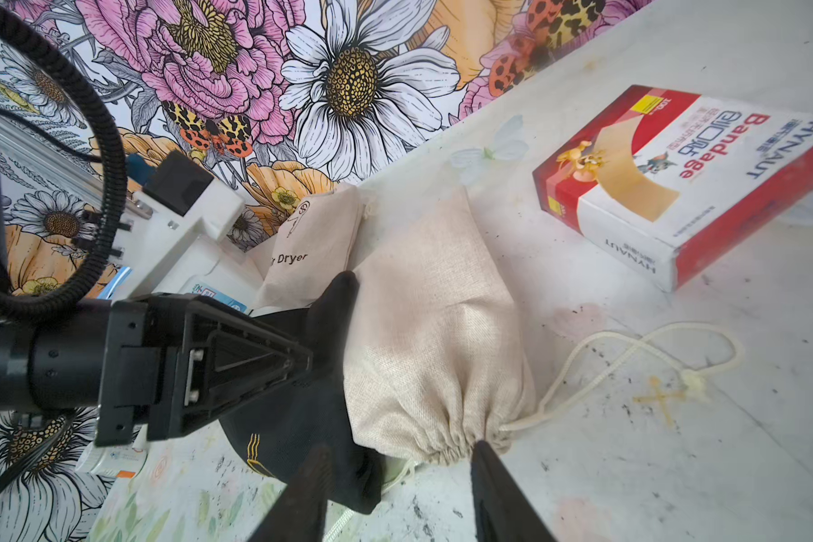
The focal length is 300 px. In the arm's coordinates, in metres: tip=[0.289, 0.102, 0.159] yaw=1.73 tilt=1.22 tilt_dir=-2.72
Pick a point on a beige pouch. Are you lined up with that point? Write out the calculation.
Beige pouch: at (439, 382)
Where the gripper would land if lowered straight down: (538, 502)
Gap right in the image ≈ -0.021 m
Gap up in the image ≈ 0.050 m
Image right, in the arm's axes = (cos(yaw), sin(yaw)) = (cos(1.73), sin(1.73)) = (-0.159, 0.987)
Image up, in the arm's axes = (-sin(yaw), cos(yaw)) = (-0.987, -0.159)
Move = gap right × image right + gap up × image up = -0.021 × (-0.159, 0.987) + 0.050 × (-0.987, -0.159) = (-0.046, -0.029) m
New position = tip + move = (0.289, 0.102) + (-0.046, -0.029) = (0.243, 0.073) m
Distance to move = √((-0.046)² + (-0.029)²) = 0.054 m
Lined up (within 0.02 m)? 0.054 ≥ 0.02, so no
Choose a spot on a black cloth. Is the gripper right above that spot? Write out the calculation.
Black cloth: at (297, 416)
Where the gripper would land if lowered straight down: (538, 502)
Gap right in the image ≈ -0.154 m
Gap up in the image ≈ 0.055 m
Image right, in the arm's axes = (cos(yaw), sin(yaw)) = (cos(1.73), sin(1.73)) = (-0.159, 0.987)
Image up, in the arm's axes = (-sin(yaw), cos(yaw)) = (-0.987, -0.159)
Move = gap right × image right + gap up × image up = -0.154 × (-0.159, 0.987) + 0.055 × (-0.987, -0.159) = (-0.030, -0.161) m
New position = tip + move = (0.289, 0.102) + (-0.030, -0.161) = (0.259, -0.059) m
Distance to move = √((-0.030)² + (-0.161)²) = 0.164 m
Lined up (within 0.02 m)? 0.164 ≥ 0.02, so no
